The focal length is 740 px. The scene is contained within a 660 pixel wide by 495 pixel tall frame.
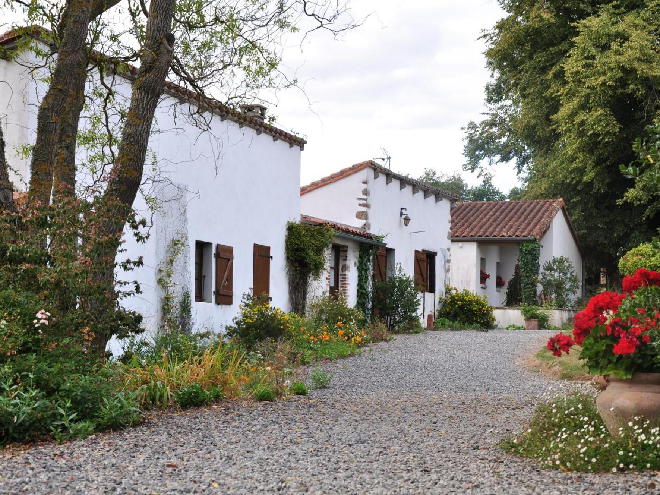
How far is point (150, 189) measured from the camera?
11.2m

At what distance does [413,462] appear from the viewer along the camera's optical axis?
503 cm

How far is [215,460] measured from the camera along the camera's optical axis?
4.95 metres

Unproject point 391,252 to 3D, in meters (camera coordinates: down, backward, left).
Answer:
(0.13, -18.64, -1.55)

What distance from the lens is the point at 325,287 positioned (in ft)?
51.5

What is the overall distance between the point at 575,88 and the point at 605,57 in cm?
107

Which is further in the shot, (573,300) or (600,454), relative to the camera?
(573,300)

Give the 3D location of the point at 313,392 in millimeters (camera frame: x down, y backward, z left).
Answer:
(1666, -8467, 184)

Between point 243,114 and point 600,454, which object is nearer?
point 600,454

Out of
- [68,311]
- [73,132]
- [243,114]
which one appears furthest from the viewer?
[243,114]

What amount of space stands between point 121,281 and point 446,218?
49.7 feet

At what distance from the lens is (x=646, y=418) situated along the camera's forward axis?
4.93 metres

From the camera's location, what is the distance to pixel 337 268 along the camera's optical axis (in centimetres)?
1661

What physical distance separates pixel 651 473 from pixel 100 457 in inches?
136

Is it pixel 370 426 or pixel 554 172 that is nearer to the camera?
pixel 370 426

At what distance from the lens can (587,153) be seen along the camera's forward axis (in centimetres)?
1976

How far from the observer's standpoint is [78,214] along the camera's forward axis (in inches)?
267

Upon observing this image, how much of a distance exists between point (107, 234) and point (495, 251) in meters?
18.6

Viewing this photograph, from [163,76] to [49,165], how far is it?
1.48 metres

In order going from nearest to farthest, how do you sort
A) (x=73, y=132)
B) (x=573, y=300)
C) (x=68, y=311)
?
(x=68, y=311), (x=73, y=132), (x=573, y=300)

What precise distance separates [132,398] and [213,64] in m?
4.16

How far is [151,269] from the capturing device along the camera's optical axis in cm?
1107

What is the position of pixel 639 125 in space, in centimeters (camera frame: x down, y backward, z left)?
(-320, -1937, -810)
